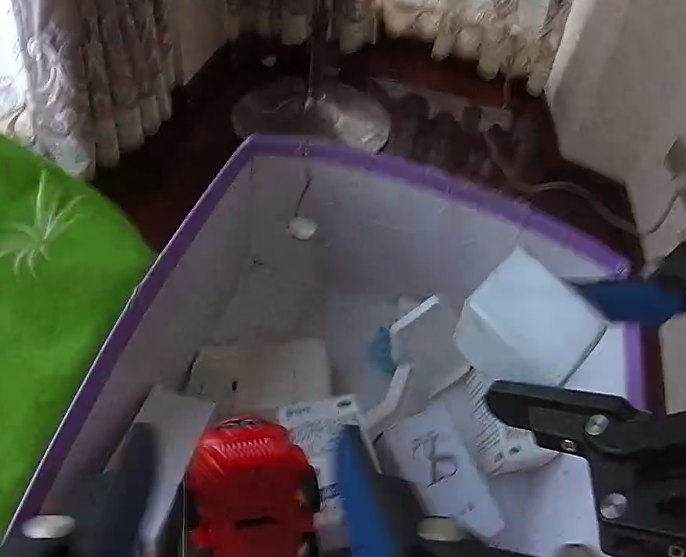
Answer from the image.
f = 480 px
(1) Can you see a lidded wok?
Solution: no
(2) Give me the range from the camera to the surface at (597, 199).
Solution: approx. 130.9 cm
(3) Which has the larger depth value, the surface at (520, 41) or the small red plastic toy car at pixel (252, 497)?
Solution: the surface at (520, 41)
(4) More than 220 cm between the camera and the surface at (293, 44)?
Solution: no
